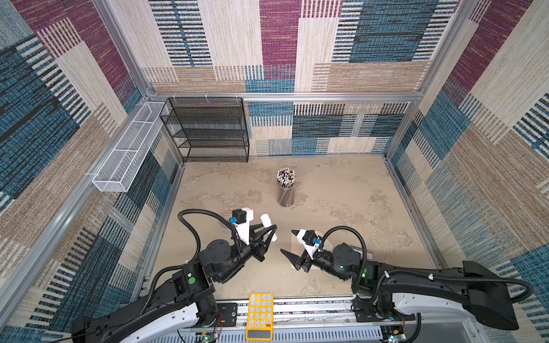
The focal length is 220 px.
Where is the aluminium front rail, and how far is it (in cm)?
(296, 316), 75.1 cm
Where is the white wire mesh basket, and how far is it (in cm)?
(116, 174), 71.3 cm
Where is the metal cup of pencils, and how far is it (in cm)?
(285, 177), 89.0 cm
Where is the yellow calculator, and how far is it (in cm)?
(260, 305), 75.6 cm
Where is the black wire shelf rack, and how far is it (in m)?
(201, 129), 1.111 m
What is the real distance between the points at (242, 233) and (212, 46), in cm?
69.3
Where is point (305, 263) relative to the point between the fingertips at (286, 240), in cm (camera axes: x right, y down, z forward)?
5.0, 3.9, -8.7
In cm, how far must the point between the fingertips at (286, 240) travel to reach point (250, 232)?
15.8
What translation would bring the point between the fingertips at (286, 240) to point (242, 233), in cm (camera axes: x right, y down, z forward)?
-12.1, -6.2, -14.4
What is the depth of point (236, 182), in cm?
113.4
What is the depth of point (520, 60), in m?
0.58
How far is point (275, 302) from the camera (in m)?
0.78
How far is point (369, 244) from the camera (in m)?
0.91
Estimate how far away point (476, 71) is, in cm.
70.6
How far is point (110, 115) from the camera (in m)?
0.75
